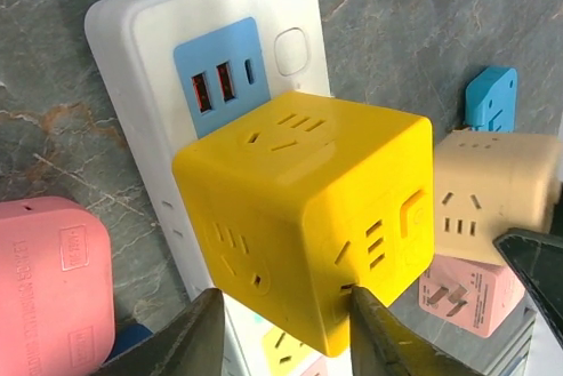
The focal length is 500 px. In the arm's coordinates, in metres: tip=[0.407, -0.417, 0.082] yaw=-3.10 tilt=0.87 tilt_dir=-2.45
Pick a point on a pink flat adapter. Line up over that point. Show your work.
Pink flat adapter: at (5, 290)
Spot straight below the gripper: (283, 297)
Error right in the image ≈ -0.062 m
Error up in the image ≈ 0.004 m
Image right, in the arm's axes = (cos(yaw), sin(yaw)) = (cos(-3.10), sin(-3.10)) = (-0.999, -0.042)
Image up, in the arm's axes = (-sin(yaw), cos(yaw)) = (0.042, -0.999)
Move = error right × image right + error up × image up = -0.062 × (-0.999, -0.042) + 0.004 × (0.042, -0.999) = (0.062, -0.001) m
Target = tip + move = (0.407, -0.417) + (0.062, -0.001) = (0.469, -0.418) m
Distance to move = √(0.062² + (-0.001)²) = 0.062 m
Lined up before the move (within 0.02 m)? 0.062 ≥ 0.02, so no
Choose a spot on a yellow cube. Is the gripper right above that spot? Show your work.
Yellow cube: at (300, 199)
Spot straight below the gripper: (283, 297)
Error right in the image ≈ -0.007 m, after correcting for the viewing angle (in raw pixels, the point is right of the landing spot)
Error up in the image ≈ 0.036 m
Image right, in the arm's axes = (cos(yaw), sin(yaw)) = (cos(-3.10), sin(-3.10)) = (-0.999, -0.042)
Image up, in the arm's axes = (-sin(yaw), cos(yaw)) = (0.042, -0.999)
Move = error right × image right + error up × image up = -0.007 × (-0.999, -0.042) + 0.036 × (0.042, -0.999) = (0.009, -0.036) m
Target = tip + move = (0.407, -0.417) + (0.009, -0.036) = (0.416, -0.453) m
Distance to move = √(0.009² + (-0.036)²) = 0.037 m
Lined up (within 0.02 m)? 0.037 ≥ 0.02, so no
